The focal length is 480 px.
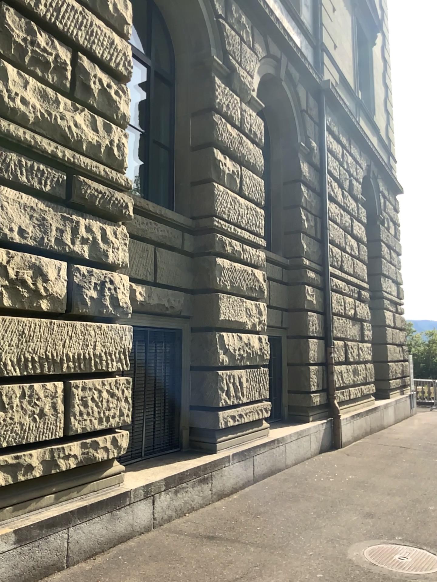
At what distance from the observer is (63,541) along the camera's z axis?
3752 mm

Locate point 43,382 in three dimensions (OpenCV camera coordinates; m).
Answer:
(-1.39, 0.78, 3.85)

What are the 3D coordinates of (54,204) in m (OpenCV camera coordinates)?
(-1.41, -0.69, 4.17)

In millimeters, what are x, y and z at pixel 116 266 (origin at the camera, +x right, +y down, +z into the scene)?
(-1010, -186, 4805)

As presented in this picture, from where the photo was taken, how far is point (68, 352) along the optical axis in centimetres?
409

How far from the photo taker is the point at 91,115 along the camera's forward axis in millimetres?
4742

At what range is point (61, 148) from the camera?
170 inches

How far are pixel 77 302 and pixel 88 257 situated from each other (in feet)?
1.53

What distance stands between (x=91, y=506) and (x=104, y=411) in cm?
81

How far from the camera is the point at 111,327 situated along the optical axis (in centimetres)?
460

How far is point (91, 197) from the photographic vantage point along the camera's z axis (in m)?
4.57

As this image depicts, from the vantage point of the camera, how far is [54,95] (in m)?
4.28

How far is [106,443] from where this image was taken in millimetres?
4422

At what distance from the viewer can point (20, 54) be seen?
4.01 meters
